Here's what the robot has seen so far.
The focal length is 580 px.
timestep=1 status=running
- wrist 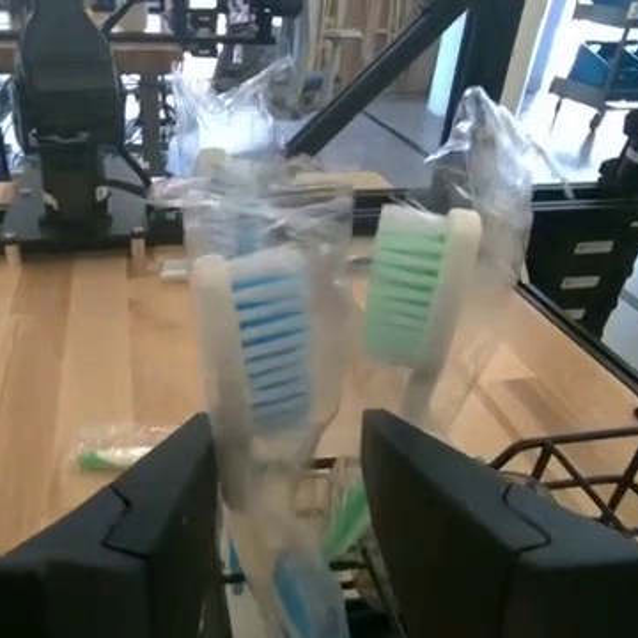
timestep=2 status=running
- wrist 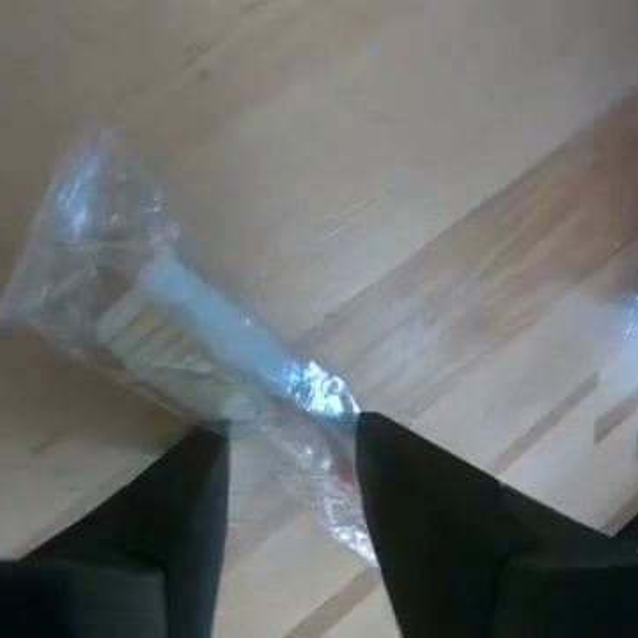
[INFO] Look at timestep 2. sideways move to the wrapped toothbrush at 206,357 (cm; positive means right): -1.6
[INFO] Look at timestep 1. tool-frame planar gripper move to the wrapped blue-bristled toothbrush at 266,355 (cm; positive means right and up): [-0.6, 1.5]
